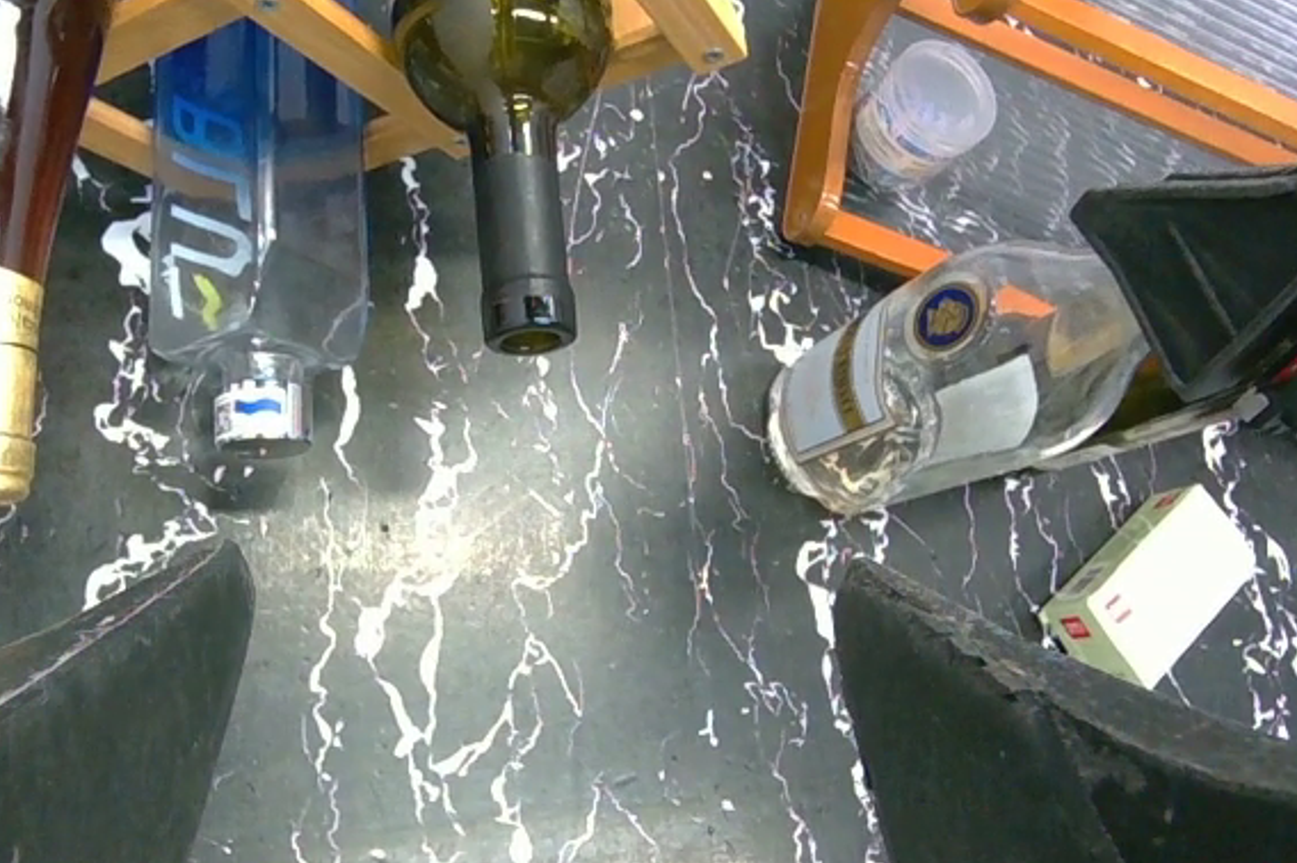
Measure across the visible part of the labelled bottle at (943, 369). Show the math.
Actual size ~ 8.6 cm
Edge pixels: (902, 287), (995, 473)
Size in the image = sqrt((995 - 902)**2 + (473 - 287)**2) = 208 px
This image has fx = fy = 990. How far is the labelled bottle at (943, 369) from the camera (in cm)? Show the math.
Distance = focal length * actual size / size in the image = 990 * 8.6 / 208 = 40.9 cm
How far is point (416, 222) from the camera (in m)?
0.47
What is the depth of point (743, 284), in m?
0.51
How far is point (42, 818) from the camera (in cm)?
8.9
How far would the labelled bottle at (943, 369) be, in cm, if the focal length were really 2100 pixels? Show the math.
Distance = focal length * actual size / size in the image = 2100 * 8.6 / 208 = 86.8 cm
